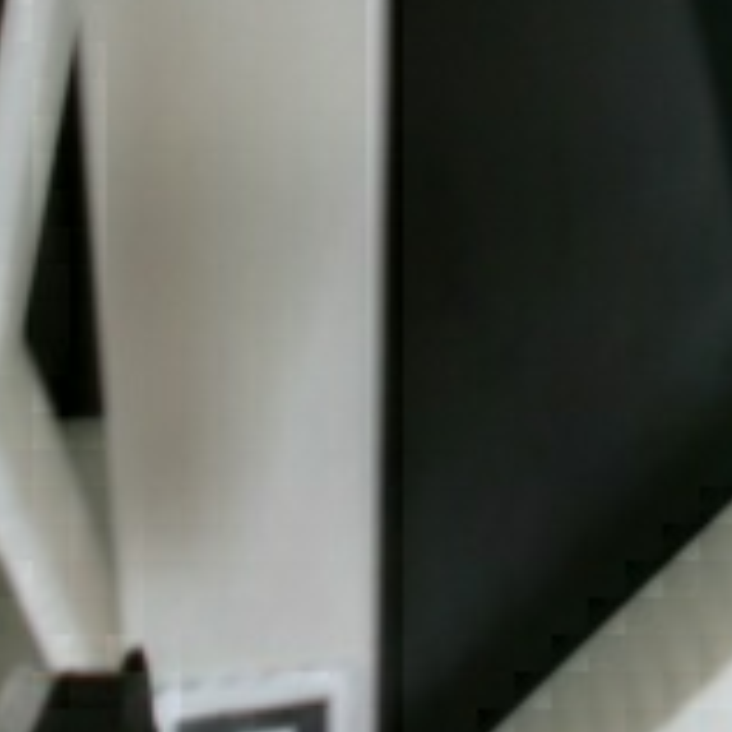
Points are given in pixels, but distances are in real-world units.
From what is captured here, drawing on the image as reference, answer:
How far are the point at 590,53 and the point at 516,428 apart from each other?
6.2cm

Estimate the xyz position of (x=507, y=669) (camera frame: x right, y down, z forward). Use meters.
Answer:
(0.044, 0.053, 0.227)

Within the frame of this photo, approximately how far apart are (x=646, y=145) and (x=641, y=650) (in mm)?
84

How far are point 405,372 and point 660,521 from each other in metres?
0.08

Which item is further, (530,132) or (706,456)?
(706,456)

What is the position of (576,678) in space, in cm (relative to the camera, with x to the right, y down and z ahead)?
(6.5, 5.4, 22.2)

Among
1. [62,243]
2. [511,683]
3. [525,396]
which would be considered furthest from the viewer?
[511,683]

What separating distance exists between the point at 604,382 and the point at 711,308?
3.2 centimetres

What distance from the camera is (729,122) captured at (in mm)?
187

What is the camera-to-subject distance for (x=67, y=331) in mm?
188

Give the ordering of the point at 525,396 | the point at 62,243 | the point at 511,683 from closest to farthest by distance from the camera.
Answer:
the point at 62,243, the point at 525,396, the point at 511,683

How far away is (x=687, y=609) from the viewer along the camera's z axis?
210mm

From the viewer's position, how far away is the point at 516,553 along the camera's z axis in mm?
217

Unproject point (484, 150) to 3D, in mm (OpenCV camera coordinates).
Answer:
(30, -31, 185)

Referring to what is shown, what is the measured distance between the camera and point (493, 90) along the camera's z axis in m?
0.18

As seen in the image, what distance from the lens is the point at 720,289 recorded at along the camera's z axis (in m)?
0.20

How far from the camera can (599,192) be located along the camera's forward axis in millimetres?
190

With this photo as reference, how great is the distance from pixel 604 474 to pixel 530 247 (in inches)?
1.89

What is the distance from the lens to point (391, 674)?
22.4 centimetres

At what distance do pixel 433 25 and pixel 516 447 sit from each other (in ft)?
0.24

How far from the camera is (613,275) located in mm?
196

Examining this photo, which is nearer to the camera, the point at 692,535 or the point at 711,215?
the point at 711,215
